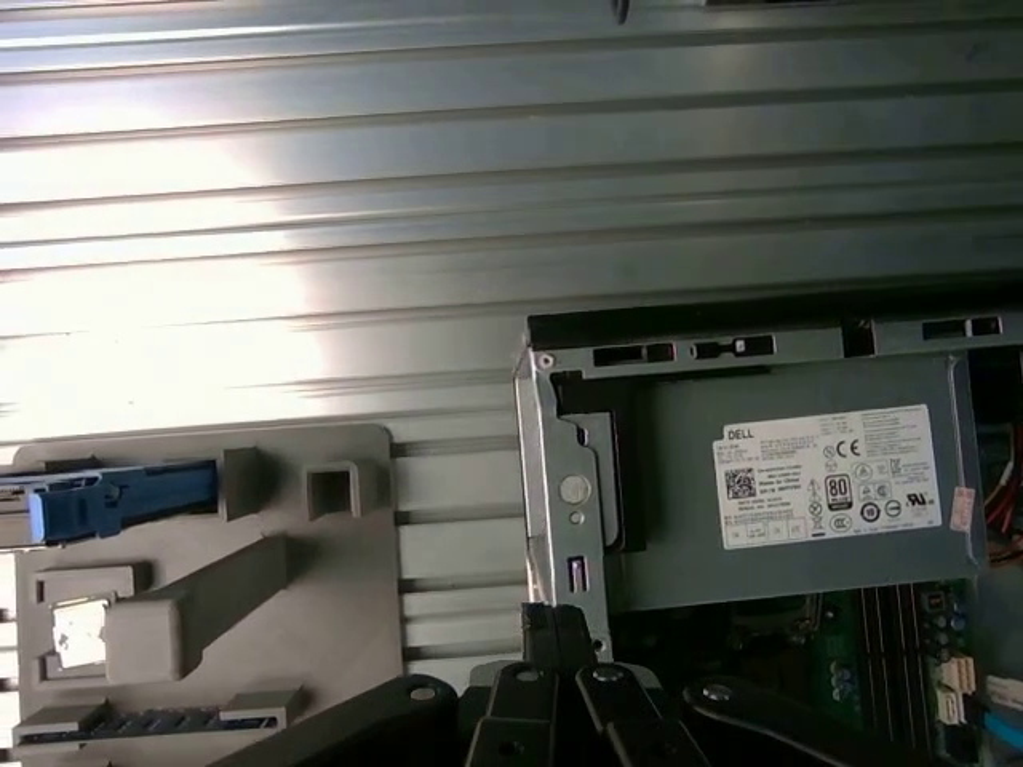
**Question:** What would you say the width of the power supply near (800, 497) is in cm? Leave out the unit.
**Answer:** 7.8

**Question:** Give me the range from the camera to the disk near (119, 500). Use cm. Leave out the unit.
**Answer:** 24.6

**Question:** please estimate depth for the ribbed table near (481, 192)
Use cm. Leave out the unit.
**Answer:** 38.1

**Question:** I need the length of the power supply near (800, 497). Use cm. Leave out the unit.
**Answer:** 11.8

